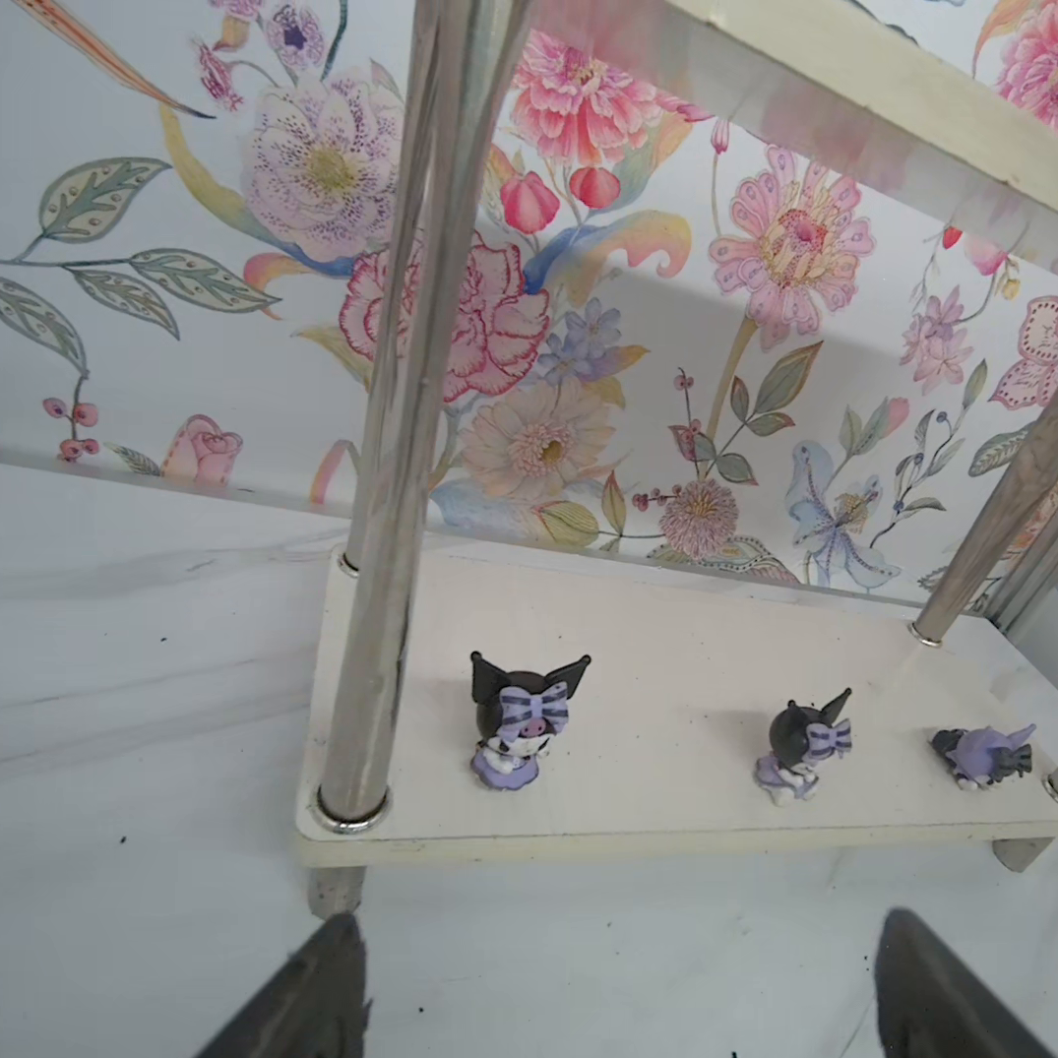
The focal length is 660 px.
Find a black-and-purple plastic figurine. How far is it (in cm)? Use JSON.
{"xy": [806, 731], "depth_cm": 33.4}
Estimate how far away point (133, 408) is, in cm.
50.3
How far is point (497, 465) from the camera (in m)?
0.61
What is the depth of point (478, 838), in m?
0.28
